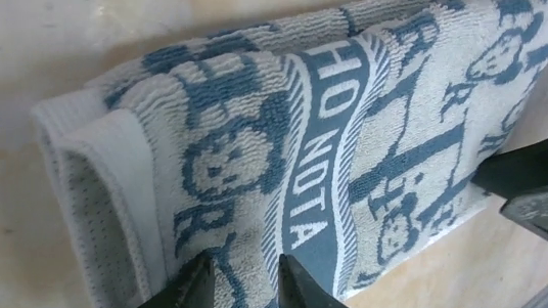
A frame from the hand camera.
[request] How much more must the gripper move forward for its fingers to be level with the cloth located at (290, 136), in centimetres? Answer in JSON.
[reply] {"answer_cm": 1.9}
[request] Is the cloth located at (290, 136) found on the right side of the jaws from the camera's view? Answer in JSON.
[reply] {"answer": true}
